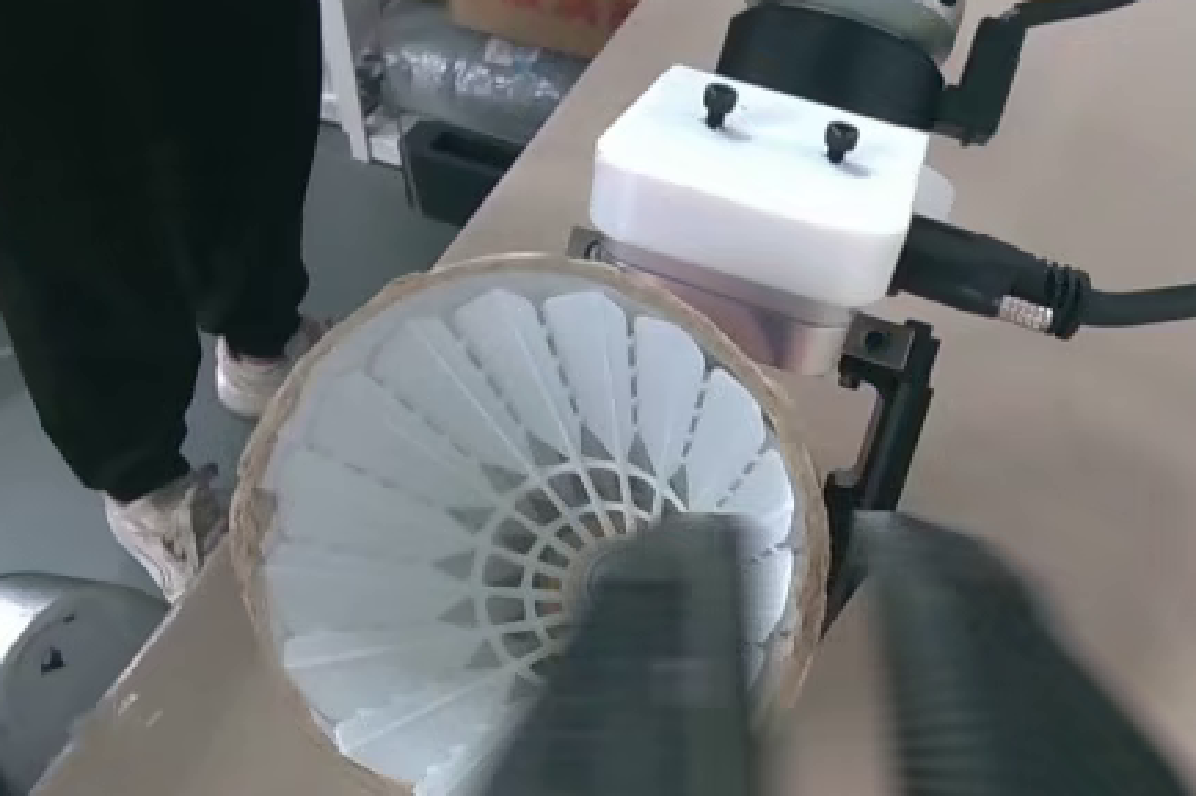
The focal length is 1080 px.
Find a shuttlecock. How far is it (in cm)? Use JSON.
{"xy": [530, 409], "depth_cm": 14.8}
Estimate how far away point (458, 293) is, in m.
0.135
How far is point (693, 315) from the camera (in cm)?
13.3
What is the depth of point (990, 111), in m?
0.224
